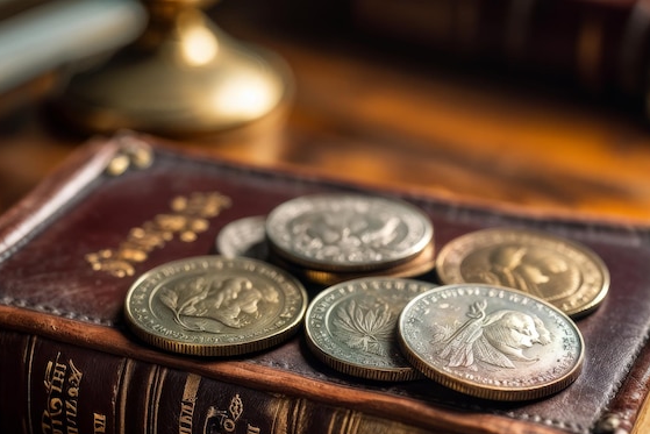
[INFO] larger object (the brass lamp base vs the stack of coin at (349,237)): brass lamp base
[INFO] the tarnished coin at (491,341) len (m): 0.031
[INFO] front-most of the tarnished coin at (491,341), the brass lamp base: tarnished coin
[INFO] d(the tarnished coin at (491,341), the brass lamp base at (178,82)) (m): 0.155
